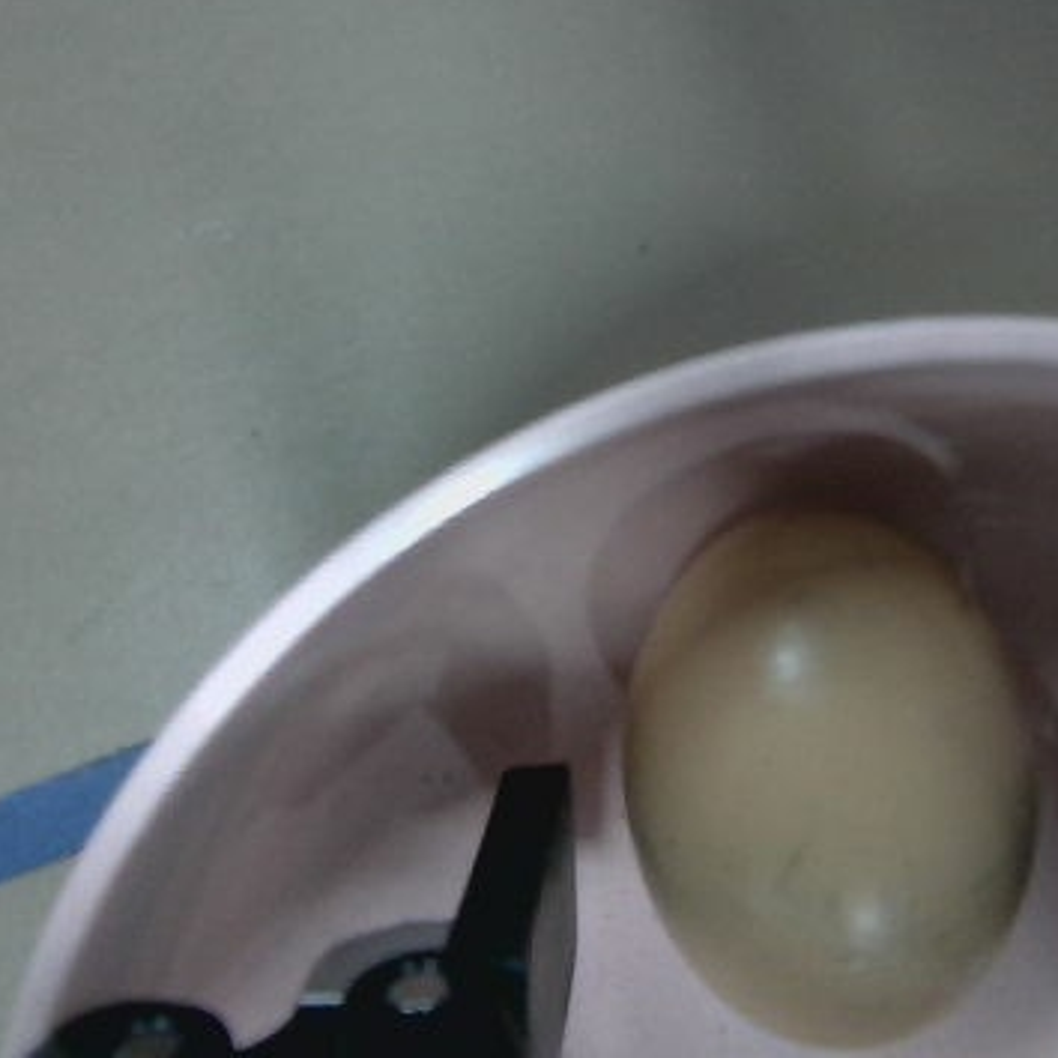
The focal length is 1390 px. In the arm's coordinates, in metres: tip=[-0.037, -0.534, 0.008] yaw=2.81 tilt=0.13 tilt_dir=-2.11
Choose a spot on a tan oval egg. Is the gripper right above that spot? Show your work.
Tan oval egg: at (829, 787)
Where the gripper would land: (821, 843)
Offset right in the picture ≈ 0.000 m
Offset up in the picture ≈ 0.013 m
Picture right, in the arm's axes = (cos(yaw), sin(yaw)) = (cos(2.81), sin(2.81)) = (-0.946, 0.326)
Picture up, in the arm's axes = (-sin(yaw), cos(yaw)) = (-0.326, -0.946)
Move = offset right · picture right + offset up · picture up = 0.000 · (-0.946, 0.326) + 0.013 · (-0.326, -0.946) = (-0.004, -0.012) m
Goal = tip + move = (-0.037, -0.534) + (-0.004, -0.012) = (-0.041, -0.546) m
Length of the move = √((-0.004)² + (-0.012)²) = 0.013 m
Lined up (within 0.02 m)? 0.013 < 0.02, so yes
